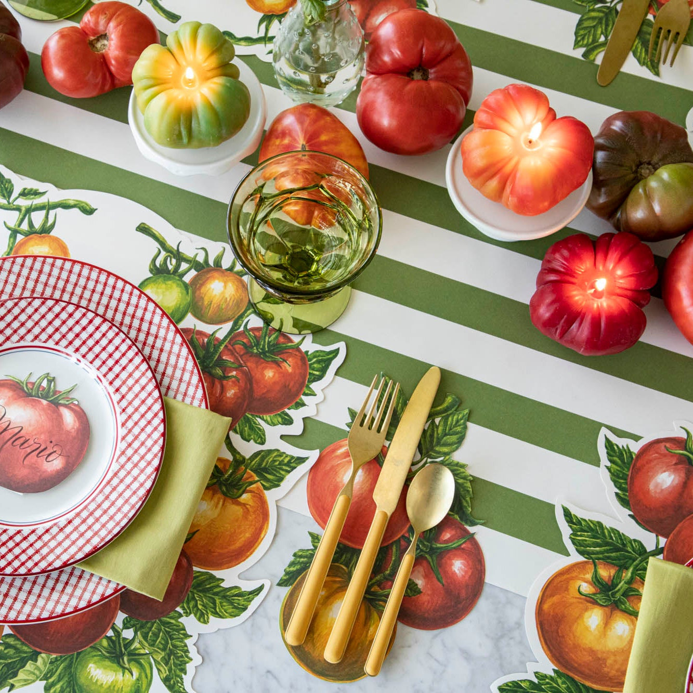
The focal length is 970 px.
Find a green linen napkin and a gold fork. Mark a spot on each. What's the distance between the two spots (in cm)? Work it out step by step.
Green linen napkin: pixel (165, 504), depth ~ 67.1 cm
Gold fork: pixel (361, 455), depth ~ 70.2 cm
Gap across the image ~ 14.0 cm
Depth gap = 70.2 - 67.1 = 3.1 cm
Distance = sqrt(gap across the image**2 + depth gap**2) = sqrt(14.0**2 + 3.1**2) = 14.3 cm
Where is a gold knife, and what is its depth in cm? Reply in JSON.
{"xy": [384, 505], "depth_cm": 69.1}
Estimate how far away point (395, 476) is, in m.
0.696
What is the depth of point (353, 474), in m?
0.695
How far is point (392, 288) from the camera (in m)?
0.735
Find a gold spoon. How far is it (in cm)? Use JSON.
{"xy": [422, 518], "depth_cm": 69.8}
